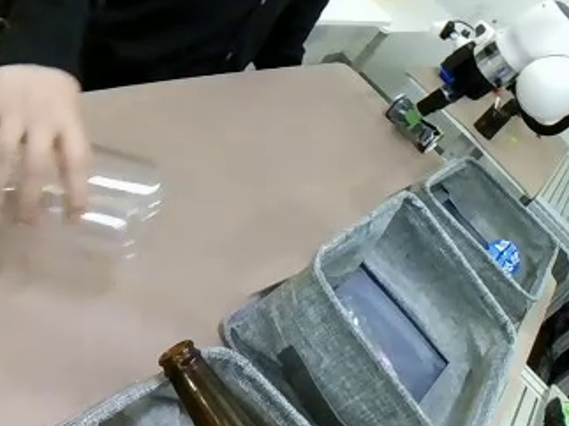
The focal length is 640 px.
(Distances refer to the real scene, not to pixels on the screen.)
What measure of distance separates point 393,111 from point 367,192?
0.32 m

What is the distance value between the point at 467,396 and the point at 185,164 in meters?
0.40

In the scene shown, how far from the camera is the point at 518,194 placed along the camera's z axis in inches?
76.07

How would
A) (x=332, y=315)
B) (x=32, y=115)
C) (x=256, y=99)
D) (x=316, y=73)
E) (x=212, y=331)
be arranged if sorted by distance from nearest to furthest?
(x=32, y=115), (x=332, y=315), (x=212, y=331), (x=256, y=99), (x=316, y=73)

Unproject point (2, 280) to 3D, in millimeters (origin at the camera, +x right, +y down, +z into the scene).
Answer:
(-221, 49, 467)

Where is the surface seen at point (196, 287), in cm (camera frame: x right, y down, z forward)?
(-8.2, 6.8, 58.3)

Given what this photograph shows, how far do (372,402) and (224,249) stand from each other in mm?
234

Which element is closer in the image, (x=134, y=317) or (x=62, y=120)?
(x=62, y=120)

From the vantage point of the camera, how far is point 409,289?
2.475ft

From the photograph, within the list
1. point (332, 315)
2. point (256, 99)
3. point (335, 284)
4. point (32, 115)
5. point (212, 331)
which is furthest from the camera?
point (256, 99)

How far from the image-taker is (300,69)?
108.2 centimetres

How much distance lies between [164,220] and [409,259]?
0.30 meters

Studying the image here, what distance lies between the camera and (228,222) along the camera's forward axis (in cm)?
68.2

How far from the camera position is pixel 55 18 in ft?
1.55

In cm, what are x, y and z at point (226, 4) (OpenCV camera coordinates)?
(-8.7, -30.2, 89.2)

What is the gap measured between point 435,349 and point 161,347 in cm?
35.6

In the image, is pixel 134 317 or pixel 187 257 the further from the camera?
pixel 187 257

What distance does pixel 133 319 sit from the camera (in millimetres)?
516

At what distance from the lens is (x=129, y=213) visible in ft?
1.59

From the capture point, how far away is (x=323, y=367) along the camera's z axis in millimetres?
498

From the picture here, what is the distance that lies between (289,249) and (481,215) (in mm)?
476

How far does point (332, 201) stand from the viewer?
83.1cm

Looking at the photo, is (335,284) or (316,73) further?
(316,73)
